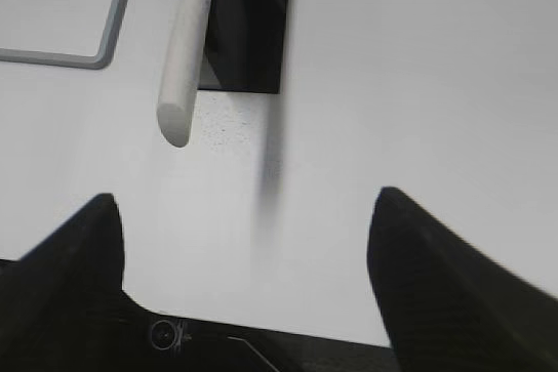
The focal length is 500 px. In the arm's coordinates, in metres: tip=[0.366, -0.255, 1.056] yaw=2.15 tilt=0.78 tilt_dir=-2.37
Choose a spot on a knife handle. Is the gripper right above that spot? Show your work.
Knife handle: pixel (184, 42)
Going straight down, the gripper lands at: (312, 278)
Offset right in the image ≈ -0.058 m
Offset up in the image ≈ 0.127 m
Image right, in the arm's axes = (cos(yaw), sin(yaw)) = (cos(2.15), sin(2.15)) = (-0.547, 0.837)
Image up, in the arm's axes = (-sin(yaw), cos(yaw)) = (-0.837, -0.547)
Move = offset right * image right + offset up * image up = -0.058 * (-0.547, 0.837) + 0.127 * (-0.837, -0.547) = (-0.075, -0.118) m
Target = tip + move = (0.366, -0.255) + (-0.075, -0.118) = (0.291, -0.373) m
Length of the move = sqrt((-0.075)^2 + (-0.118)^2) = 0.140 m
Lined up (within 0.02 m)? 0.140 >= 0.02, so no
